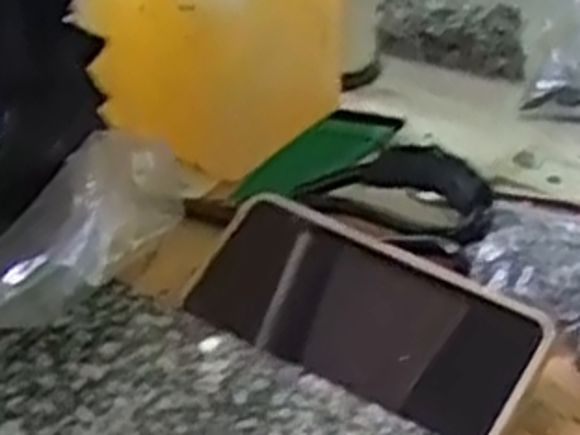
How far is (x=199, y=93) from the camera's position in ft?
1.999

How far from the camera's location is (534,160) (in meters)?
0.642

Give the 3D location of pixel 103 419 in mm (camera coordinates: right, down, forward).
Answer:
(-76, 82, 475)

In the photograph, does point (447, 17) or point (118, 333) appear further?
point (447, 17)

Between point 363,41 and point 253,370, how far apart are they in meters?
0.288

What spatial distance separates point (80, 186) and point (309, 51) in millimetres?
191

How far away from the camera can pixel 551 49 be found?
79.8cm

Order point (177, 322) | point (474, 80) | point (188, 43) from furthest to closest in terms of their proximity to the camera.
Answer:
point (474, 80) > point (188, 43) > point (177, 322)

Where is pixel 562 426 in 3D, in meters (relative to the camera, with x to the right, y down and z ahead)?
(0.113, 0.087, 0.481)

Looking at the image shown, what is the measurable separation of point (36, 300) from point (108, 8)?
173 mm

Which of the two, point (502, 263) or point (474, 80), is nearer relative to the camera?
point (502, 263)

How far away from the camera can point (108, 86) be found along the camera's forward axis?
0.643 metres

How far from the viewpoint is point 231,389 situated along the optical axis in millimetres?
488

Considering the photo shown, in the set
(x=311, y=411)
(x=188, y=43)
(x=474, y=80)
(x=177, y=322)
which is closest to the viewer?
(x=311, y=411)

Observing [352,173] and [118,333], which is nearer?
[118,333]

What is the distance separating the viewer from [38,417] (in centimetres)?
47.8

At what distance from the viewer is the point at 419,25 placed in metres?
0.796

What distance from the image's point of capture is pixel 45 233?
20.49 inches

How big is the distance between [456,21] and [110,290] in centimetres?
36.1

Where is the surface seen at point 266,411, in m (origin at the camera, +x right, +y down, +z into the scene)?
(-0.009, 0.079, 0.475)

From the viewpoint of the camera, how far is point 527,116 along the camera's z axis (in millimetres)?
743

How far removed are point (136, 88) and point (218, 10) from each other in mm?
74

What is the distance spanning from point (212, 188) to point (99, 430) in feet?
0.634
